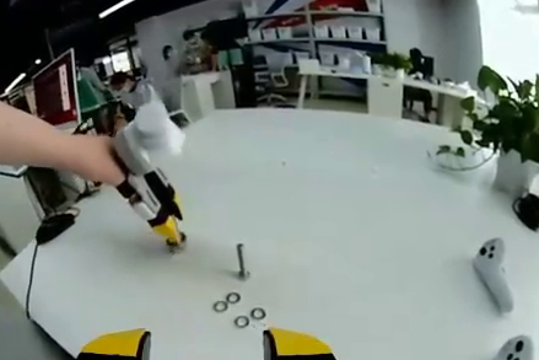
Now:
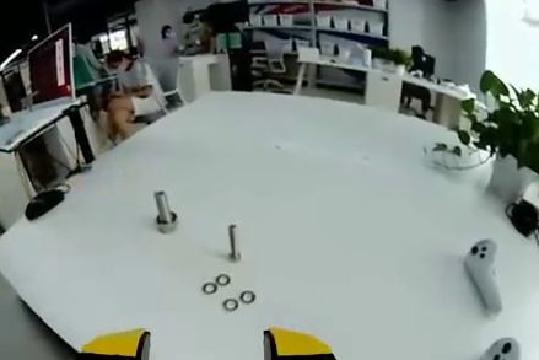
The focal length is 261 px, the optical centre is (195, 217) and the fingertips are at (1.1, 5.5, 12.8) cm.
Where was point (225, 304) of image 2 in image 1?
[236, 321]
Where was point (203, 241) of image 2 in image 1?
[212, 260]
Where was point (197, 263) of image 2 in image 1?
[206, 282]
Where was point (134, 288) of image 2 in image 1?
[145, 308]
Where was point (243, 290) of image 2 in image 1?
[254, 307]
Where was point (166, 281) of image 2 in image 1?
[177, 301]
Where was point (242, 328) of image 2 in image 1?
[251, 343]
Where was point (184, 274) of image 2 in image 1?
[194, 294]
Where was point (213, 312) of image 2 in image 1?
[223, 330]
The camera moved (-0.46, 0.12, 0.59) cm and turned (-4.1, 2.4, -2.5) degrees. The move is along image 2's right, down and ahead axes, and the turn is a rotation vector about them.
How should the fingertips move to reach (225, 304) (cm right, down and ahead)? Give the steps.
Match in image 1: (236, 321)
Lens distortion: small
Corrected for the turn = (236, 321) rotated by (4.1, -2.4, 2.5) degrees = (220, 301)
Disparity in x = 220 - 225 = -5 px, too small to triangulate
Depth: about 29.7 cm
Right of the camera: about 3.6 cm
Down from the camera: about 10.4 cm
From the fingertips = (right, down, depth) - fingertips = (3.6, 10.4, 29.7) - (1.1, 5.5, 12.8) = (2.5, 4.9, 16.9) cm
Is that point where the fingertips would close? no
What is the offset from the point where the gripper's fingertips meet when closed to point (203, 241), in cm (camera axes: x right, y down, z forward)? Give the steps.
Match in image 1: (212, 260)
Lens distortion: small
Corrected for the turn = (212, 260) rotated by (4.1, -2.4, 2.5) degrees = (199, 241)
Disparity in x = 199 - 203 = -4 px, too small to triangulate
Depth: about 38.8 cm
Right of the camera = (x - centre x) * depth / focal length = (203 - 195) * 38.8 / 261 = 1.2 cm
Down from the camera = (y - centre y) * depth / focal length = (241 - 217) * 38.8 / 261 = 3.6 cm
From the fingertips = (right, down, depth) - fingertips = (1.2, 3.6, 38.8) - (1.1, 5.5, 12.8) = (0.1, -1.9, 26.0) cm
Is that point where the fingertips would close? no
